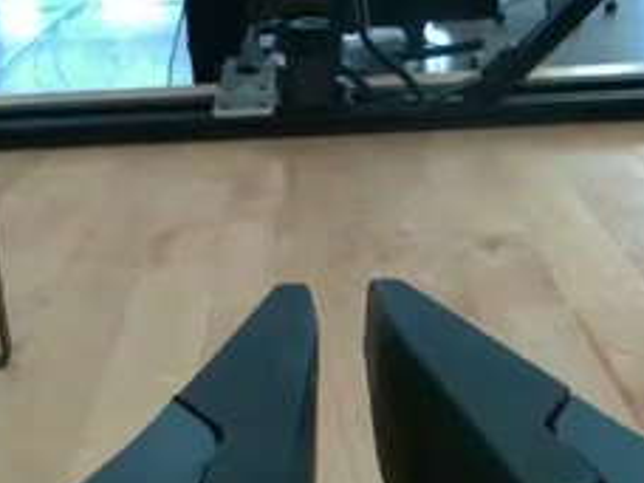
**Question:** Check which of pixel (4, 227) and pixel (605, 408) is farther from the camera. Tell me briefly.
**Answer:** Pixel (4, 227), by depth.

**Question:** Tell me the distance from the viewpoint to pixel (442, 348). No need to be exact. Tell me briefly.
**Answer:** Roughly 9 centimeters.

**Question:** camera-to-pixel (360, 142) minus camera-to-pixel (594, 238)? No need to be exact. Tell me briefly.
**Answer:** Estimated 17 centimeters.

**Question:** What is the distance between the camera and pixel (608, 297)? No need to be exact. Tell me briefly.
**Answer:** About 49 centimeters from the camera.

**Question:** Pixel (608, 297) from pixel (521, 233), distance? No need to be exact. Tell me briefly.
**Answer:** Estimated: 9 centimeters.

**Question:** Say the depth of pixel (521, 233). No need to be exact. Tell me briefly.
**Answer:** It's about 57 centimeters away.

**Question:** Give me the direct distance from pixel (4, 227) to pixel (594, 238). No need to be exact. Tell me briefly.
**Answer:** roughly 38 centimeters

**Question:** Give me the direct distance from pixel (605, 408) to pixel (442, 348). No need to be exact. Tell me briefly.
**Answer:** approx 35 centimeters

